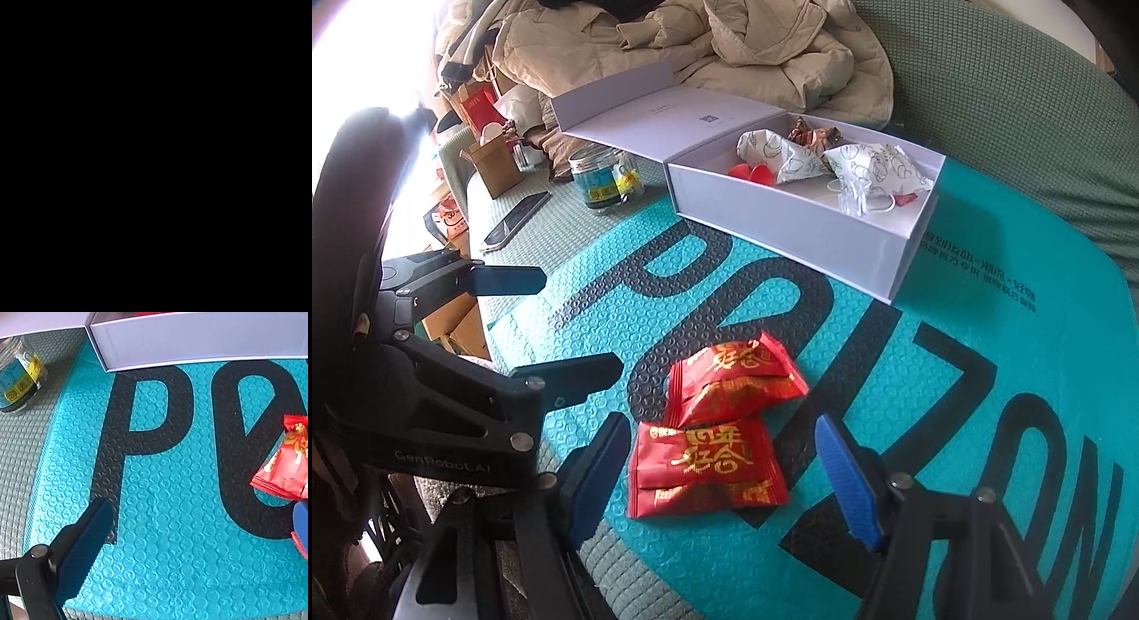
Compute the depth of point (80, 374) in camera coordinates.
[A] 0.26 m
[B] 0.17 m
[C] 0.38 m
A

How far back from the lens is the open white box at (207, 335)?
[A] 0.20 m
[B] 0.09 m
A

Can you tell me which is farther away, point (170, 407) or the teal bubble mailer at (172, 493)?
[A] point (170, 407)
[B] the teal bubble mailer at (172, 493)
A

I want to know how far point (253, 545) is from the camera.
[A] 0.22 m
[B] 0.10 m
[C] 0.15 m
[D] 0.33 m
C

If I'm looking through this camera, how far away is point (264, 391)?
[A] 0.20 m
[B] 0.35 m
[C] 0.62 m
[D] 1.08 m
A

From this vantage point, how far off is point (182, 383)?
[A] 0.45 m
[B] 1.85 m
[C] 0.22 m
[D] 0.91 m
C

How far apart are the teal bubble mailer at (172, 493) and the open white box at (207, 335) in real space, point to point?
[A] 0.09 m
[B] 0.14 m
B

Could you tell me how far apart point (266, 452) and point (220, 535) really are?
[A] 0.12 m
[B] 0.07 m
B

